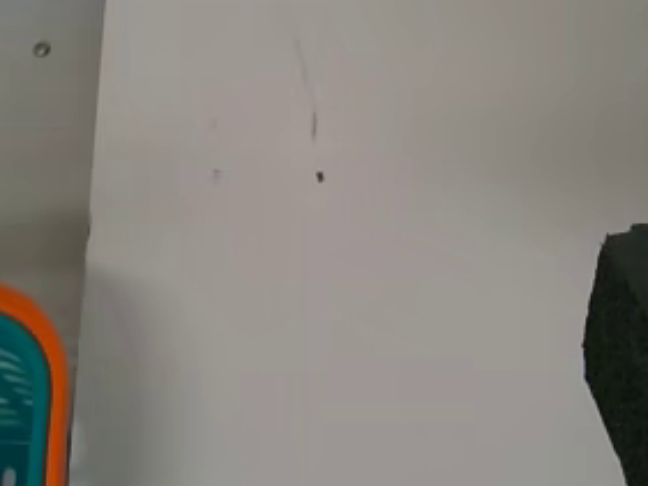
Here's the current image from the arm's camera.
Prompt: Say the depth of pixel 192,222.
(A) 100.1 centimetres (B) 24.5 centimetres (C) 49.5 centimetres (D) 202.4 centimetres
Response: (C)

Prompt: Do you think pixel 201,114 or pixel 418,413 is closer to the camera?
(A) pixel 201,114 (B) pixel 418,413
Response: (B)

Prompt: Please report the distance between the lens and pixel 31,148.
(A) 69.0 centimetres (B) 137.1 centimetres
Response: (A)

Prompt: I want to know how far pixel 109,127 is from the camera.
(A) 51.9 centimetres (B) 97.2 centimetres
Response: (A)

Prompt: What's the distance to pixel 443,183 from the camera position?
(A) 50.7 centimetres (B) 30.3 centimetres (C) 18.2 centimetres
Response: (A)

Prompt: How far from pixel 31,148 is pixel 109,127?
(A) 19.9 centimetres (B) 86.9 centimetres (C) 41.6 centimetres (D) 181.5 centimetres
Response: (A)

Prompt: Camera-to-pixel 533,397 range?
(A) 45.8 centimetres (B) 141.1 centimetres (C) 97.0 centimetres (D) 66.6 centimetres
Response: (A)

